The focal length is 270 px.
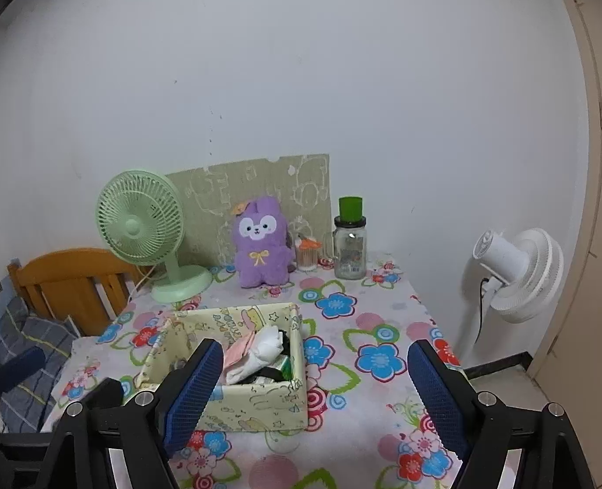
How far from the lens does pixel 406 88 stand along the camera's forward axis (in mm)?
585

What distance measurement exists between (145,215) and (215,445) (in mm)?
427

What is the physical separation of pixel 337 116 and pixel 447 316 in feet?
2.465

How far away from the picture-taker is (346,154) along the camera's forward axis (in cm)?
65.7

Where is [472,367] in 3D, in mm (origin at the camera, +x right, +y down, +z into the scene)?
(810, 563, 985)

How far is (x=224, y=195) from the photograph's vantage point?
69.3 centimetres

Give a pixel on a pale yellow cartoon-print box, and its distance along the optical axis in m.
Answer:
(264, 402), 0.243 m

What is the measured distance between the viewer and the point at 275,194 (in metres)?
0.694

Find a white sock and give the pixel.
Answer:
(266, 343)

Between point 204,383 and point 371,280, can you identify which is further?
point 371,280

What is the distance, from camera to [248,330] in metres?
0.382

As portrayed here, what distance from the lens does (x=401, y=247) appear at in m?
0.745

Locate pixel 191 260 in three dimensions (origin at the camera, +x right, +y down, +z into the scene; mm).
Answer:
(-325, 41, 757)

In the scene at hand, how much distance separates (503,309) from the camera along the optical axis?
22.45 inches

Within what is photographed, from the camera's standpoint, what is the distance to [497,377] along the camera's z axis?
0.976 m

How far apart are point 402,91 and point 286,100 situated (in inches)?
11.74

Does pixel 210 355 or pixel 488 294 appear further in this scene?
pixel 488 294

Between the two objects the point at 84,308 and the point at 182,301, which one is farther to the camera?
the point at 84,308

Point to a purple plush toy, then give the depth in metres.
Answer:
[261,242], 0.616 metres

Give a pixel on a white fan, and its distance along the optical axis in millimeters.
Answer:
(518, 272), 551 millimeters

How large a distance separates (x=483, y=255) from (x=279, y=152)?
0.592 metres
